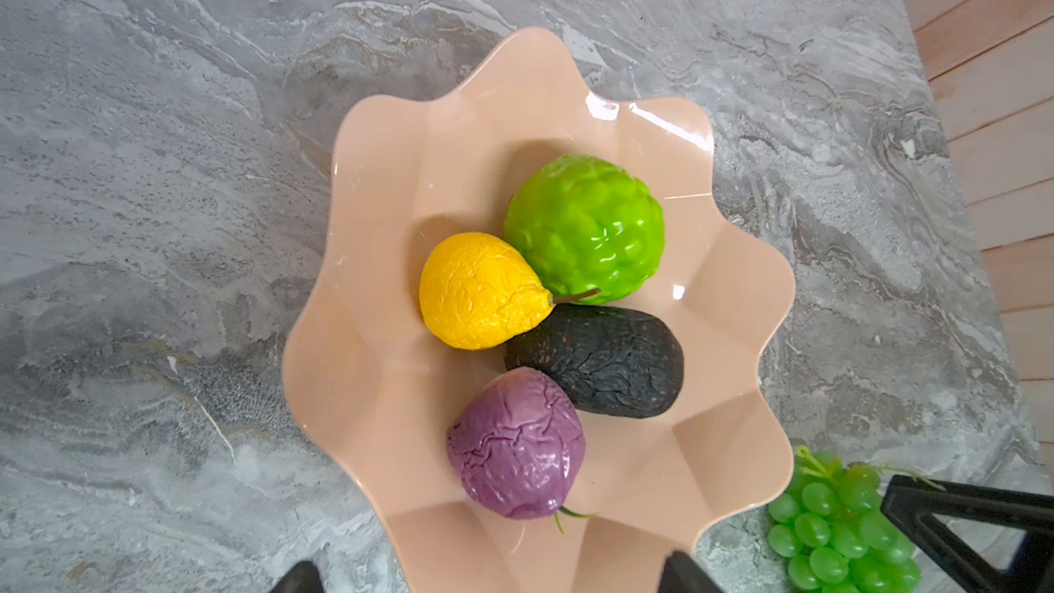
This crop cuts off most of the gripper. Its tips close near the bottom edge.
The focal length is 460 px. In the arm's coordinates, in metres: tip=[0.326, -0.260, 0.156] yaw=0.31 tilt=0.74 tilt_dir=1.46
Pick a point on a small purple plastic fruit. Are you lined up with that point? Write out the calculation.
Small purple plastic fruit: pixel (515, 435)
Spot straight below the gripper: (402, 506)
Gap right in the picture ≈ 0.039 m
Gap up in the picture ≈ 0.025 m
Picture right, in the arm's axes = (cos(yaw), sin(yaw)) = (cos(0.31), sin(0.31)) = (0.952, 0.305)
Picture up, in the arm's axes = (-sin(yaw), cos(yaw)) = (-0.305, 0.952)
Move = gap right × picture right + gap up × picture up = 0.039 × (0.952, 0.305) + 0.025 × (-0.305, 0.952) = (0.030, 0.036) m
Goal = tip + move = (0.326, -0.260) + (0.030, 0.036) = (0.356, -0.224) m
Distance to move = √(0.030² + 0.036²) = 0.047 m
Lined up (within 0.02 m)? 0.047 ≥ 0.02, so no
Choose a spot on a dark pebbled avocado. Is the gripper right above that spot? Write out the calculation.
Dark pebbled avocado: pixel (610, 352)
Spot straight below the gripper: (402, 506)
Gap right in the picture ≈ 0.094 m
Gap up in the picture ≈ 0.059 m
Picture right, in the arm's axes = (cos(yaw), sin(yaw)) = (cos(0.31), sin(0.31)) = (0.952, 0.305)
Picture up, in the arm's axes = (-sin(yaw), cos(yaw)) = (-0.305, 0.952)
Move = gap right × picture right + gap up × picture up = 0.094 × (0.952, 0.305) + 0.059 × (-0.305, 0.952) = (0.071, 0.085) m
Goal = tip + move = (0.326, -0.260) + (0.071, 0.085) = (0.397, -0.175) m
Distance to move = √(0.071² + 0.085²) = 0.111 m
Lined up (within 0.02 m)? 0.111 ≥ 0.02, so no
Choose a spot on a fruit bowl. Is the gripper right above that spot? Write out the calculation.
Fruit bowl: pixel (432, 164)
Spot straight below the gripper: (402, 506)
Gap right in the picture ≈ 0.011 m
Gap up in the picture ≈ 0.141 m
Picture right, in the arm's axes = (cos(yaw), sin(yaw)) = (cos(0.31), sin(0.31)) = (0.952, 0.305)
Picture up, in the arm's axes = (-sin(yaw), cos(yaw)) = (-0.305, 0.952)
Move = gap right × picture right + gap up × picture up = 0.011 × (0.952, 0.305) + 0.141 × (-0.305, 0.952) = (-0.033, 0.138) m
Goal = tip + move = (0.326, -0.260) + (-0.033, 0.138) = (0.293, -0.122) m
Distance to move = √((-0.033)² + 0.138²) = 0.142 m
Lined up (within 0.02 m)? 0.142 ≥ 0.02, so no
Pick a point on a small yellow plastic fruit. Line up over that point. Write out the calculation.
Small yellow plastic fruit: pixel (483, 295)
Spot straight below the gripper: (402, 506)
Gap right in the picture ≈ 0.029 m
Gap up in the picture ≈ 0.079 m
Picture right, in the arm's axes = (cos(yaw), sin(yaw)) = (cos(0.31), sin(0.31)) = (0.952, 0.305)
Picture up, in the arm's axes = (-sin(yaw), cos(yaw)) = (-0.305, 0.952)
Move = gap right × picture right + gap up × picture up = 0.029 × (0.952, 0.305) + 0.079 × (-0.305, 0.952) = (0.004, 0.084) m
Goal = tip + move = (0.326, -0.260) + (0.004, 0.084) = (0.330, -0.176) m
Distance to move = √(0.004² + 0.084²) = 0.084 m
Lined up to begin with (within 0.02 m)? 0.084 ≥ 0.02, so no
